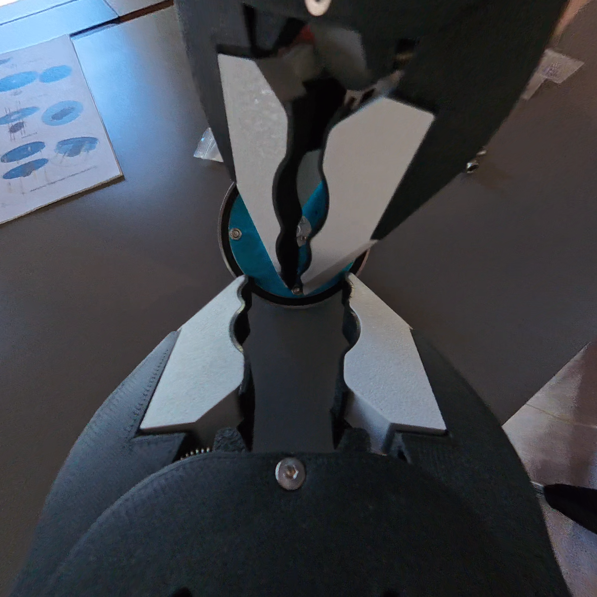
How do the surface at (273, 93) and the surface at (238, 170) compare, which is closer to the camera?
the surface at (273, 93)

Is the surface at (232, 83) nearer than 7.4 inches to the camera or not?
yes

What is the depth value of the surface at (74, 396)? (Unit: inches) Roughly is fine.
~6 inches

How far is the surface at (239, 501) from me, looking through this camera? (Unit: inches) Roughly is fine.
~2 inches

